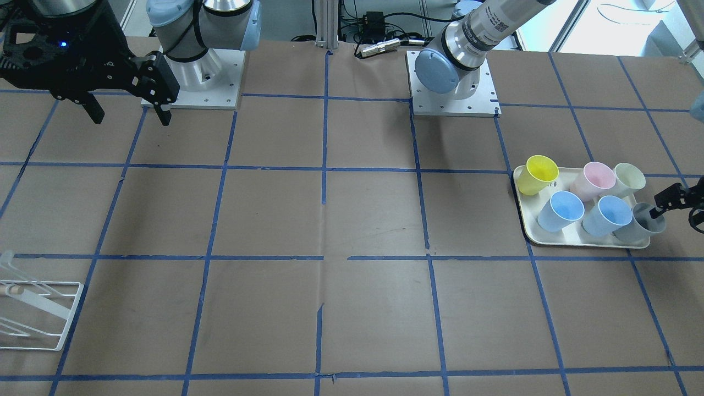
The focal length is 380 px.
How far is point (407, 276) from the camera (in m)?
0.836
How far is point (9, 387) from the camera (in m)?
0.693
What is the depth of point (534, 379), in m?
0.747
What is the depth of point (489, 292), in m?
0.832
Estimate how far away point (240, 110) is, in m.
1.047
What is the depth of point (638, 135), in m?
1.078
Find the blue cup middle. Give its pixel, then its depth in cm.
(611, 213), 88.8 cm
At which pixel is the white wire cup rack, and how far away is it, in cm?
(62, 296), 77.8 cm
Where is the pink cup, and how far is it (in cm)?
(596, 177), 93.8 cm
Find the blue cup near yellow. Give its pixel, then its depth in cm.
(565, 208), 89.4 cm
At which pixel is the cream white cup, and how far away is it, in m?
(629, 179), 0.931 m
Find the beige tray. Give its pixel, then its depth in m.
(553, 215), 0.857 m
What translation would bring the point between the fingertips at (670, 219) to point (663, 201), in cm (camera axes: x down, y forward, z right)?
-4.1, -5.6, -6.3
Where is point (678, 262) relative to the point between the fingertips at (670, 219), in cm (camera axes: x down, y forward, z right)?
10.0, 3.1, 4.5
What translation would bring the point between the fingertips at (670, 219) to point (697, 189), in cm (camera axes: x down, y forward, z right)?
-6.5, -9.4, -2.5
